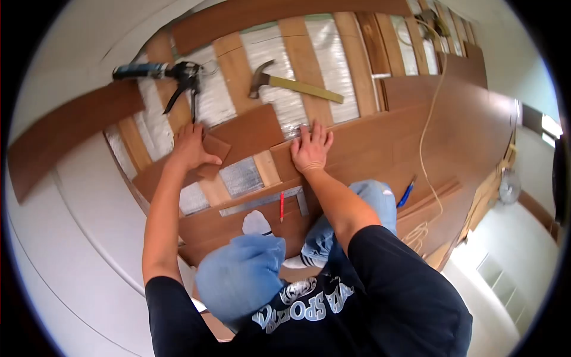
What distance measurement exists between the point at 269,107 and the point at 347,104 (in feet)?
0.884

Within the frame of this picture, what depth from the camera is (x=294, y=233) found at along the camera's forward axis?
0.722m

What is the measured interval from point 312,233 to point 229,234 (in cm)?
32.2

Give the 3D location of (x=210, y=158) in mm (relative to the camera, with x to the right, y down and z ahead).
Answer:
(-216, -62, 485)

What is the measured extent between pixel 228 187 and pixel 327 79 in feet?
1.593

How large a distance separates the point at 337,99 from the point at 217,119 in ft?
1.234

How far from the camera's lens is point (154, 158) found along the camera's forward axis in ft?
1.629

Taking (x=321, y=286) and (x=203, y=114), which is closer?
(x=321, y=286)

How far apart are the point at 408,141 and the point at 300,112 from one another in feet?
1.681

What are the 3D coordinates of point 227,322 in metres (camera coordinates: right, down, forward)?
(-0.110, 0.257, 0.247)

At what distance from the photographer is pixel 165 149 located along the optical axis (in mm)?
494

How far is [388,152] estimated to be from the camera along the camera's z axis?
658mm

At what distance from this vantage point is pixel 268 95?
50.6cm

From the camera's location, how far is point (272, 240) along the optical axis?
1.960 ft

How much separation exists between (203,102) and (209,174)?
8.66 inches

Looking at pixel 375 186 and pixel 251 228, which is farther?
pixel 251 228

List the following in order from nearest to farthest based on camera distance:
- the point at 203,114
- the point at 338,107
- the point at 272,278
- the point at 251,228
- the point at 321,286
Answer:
1. the point at 321,286
2. the point at 272,278
3. the point at 203,114
4. the point at 338,107
5. the point at 251,228

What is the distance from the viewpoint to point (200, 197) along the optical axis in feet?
1.972

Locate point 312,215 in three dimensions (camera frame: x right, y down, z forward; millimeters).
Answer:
(100, 138, 719)

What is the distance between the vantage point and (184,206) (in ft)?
1.977

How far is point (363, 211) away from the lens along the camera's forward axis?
326mm

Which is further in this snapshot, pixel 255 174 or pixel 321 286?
pixel 255 174

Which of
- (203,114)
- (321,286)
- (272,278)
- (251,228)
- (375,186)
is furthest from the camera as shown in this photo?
(251,228)
